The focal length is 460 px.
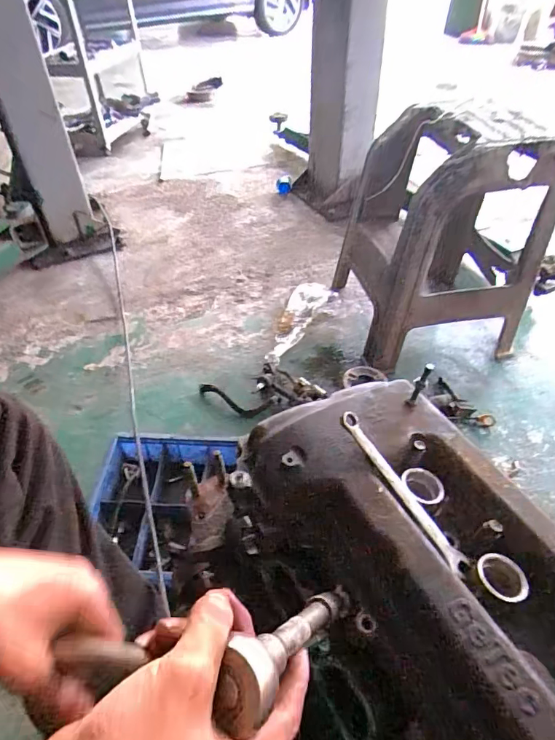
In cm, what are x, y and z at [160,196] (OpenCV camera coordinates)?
(-56.3, -83.7, 220.7)

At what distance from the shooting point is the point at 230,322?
153.8 cm

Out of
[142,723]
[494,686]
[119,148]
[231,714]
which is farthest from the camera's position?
[119,148]

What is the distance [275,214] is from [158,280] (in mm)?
721

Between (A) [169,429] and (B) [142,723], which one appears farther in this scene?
(A) [169,429]

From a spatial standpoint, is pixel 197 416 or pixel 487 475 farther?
pixel 197 416

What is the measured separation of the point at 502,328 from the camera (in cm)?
149.2

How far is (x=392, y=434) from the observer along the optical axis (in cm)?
42.1

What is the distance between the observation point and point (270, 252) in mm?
1865

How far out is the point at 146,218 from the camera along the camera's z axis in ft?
6.925

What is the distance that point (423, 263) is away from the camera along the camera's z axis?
1.245 m

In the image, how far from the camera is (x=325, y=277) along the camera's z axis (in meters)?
1.737

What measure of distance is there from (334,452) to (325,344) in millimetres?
1085

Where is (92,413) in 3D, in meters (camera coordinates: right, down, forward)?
(-0.506, 0.119, 1.255)

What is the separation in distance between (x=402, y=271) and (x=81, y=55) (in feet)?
6.228

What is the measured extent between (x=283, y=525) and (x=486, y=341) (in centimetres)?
127.6

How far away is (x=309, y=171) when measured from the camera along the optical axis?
7.737ft

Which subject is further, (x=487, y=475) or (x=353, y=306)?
(x=353, y=306)

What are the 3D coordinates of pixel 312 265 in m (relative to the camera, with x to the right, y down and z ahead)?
(0.137, -0.406, 1.778)

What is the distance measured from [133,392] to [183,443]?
312mm

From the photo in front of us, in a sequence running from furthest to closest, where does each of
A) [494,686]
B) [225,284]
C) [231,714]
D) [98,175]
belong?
[98,175], [225,284], [494,686], [231,714]

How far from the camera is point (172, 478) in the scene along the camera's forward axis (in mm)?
1102

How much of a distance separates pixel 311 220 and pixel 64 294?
1.076m
